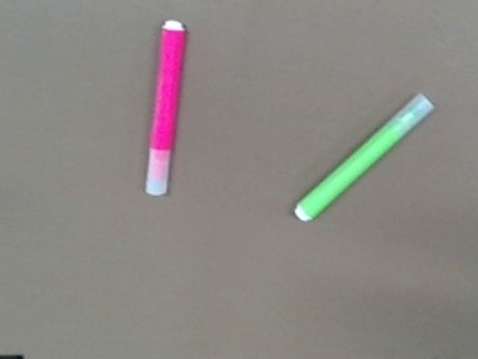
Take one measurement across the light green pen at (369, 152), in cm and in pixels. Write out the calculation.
Physical size ≈ 13.4 cm
Edge pixels: (298, 218), (427, 99)
Size in the image = √((427 - 298)² + (218 - 99)²) = 176 px
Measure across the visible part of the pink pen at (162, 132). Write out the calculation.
Physical size ≈ 13.6 cm
Edge pixels: (156, 195), (175, 20)
Size in the image = √((175 - 156)² + (195 - 20)²) = 176 px
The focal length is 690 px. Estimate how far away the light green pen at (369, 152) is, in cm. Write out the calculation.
Distance from the camera = focal length × physical size / size in the image = 690 × 13.4 / 176 = 52.5 cm
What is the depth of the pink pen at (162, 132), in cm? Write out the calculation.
Distance from the camera = focal length × physical size / size in the image = 690 × 13.6 / 176 = 53.3 cm
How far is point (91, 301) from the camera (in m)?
0.555
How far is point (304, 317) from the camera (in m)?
0.553
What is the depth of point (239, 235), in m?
0.543
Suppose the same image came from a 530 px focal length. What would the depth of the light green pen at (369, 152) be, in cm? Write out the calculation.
Distance from the camera = focal length × physical size / size in the image = 530 × 13.4 / 176 = 40.4 cm
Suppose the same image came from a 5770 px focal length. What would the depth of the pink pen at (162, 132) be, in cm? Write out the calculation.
Distance from the camera = focal length × physical size / size in the image = 5770 × 13.6 / 176 = 445.9 cm
